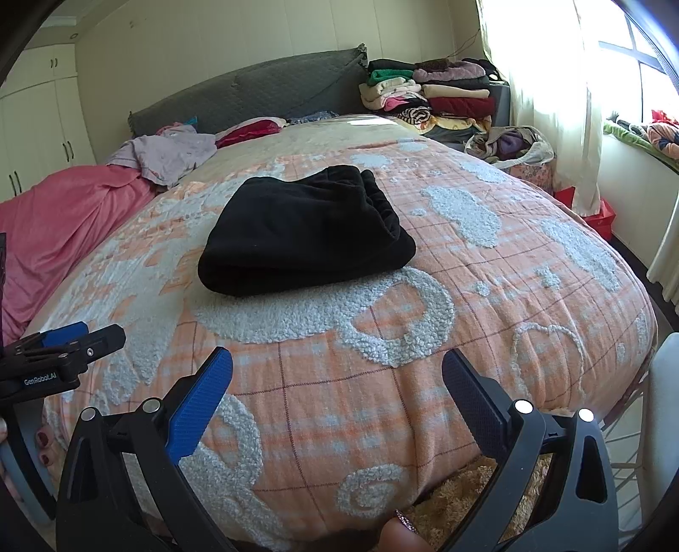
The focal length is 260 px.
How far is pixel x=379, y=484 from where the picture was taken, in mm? It's roughly 117mm from the lens.
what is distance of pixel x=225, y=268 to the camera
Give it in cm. I'd say 23.4cm.
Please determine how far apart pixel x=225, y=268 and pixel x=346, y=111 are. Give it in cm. 208.3cm or so.
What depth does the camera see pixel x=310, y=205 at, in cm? About 27.1cm.
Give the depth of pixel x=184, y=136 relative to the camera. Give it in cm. It's 125.0cm away.
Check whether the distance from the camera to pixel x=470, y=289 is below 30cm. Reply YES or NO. YES.
